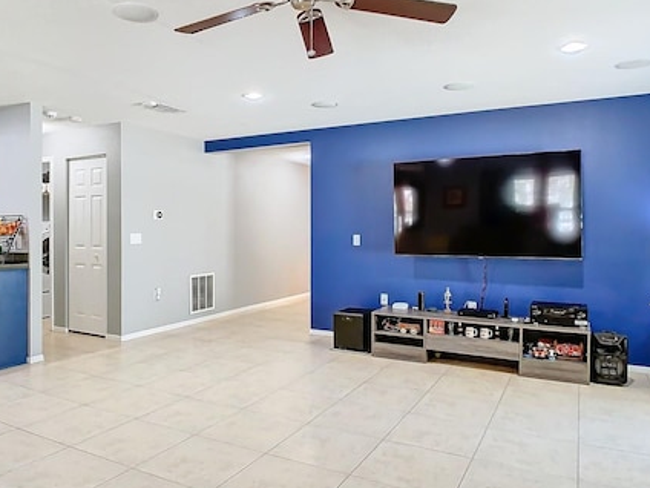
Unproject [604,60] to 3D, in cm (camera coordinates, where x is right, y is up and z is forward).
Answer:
(196, 129, 388)

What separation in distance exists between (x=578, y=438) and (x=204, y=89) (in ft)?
12.4

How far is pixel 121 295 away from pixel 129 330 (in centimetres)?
43

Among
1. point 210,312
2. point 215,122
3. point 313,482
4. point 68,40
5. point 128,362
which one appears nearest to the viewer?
point 313,482

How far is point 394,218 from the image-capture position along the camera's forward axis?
18.7ft

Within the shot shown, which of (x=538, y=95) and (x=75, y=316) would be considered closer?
(x=538, y=95)

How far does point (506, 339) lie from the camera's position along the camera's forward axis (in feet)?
16.4

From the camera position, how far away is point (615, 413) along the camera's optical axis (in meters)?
3.90

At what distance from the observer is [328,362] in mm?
5074

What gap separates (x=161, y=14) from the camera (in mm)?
2828

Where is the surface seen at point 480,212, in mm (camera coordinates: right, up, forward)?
(1482, 305, 5206)

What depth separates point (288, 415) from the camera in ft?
11.9

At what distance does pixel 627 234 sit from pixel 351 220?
268 cm

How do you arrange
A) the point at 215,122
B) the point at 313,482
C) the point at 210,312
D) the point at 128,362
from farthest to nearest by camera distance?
the point at 210,312 > the point at 215,122 > the point at 128,362 > the point at 313,482

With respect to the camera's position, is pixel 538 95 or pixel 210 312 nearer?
pixel 538 95

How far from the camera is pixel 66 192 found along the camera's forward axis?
6.30 m

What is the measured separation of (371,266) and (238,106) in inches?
91.1

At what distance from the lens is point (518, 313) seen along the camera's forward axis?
5360 millimetres

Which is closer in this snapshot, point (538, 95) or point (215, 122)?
point (538, 95)

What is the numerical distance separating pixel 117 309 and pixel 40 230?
4.38 feet

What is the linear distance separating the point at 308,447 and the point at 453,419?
111 cm

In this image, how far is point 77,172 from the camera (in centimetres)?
621

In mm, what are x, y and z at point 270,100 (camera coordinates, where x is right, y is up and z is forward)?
(-520, 1340, 4848)
